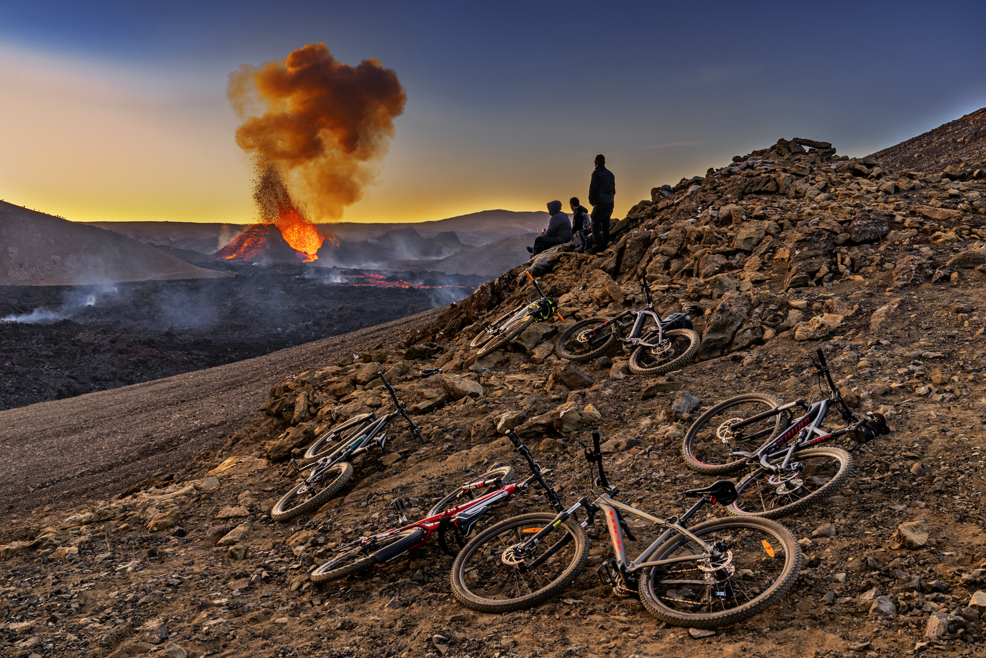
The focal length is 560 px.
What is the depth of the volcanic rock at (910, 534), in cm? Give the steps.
Opposite edges: (896, 534), (928, 534)
Actual size ≈ 28.4 cm
Size in pixels = 928 − 896 = 32 px
Distance = focal length × actual size ÷ size in pixels = 560 × 28.4 ÷ 32 = 497.0 cm
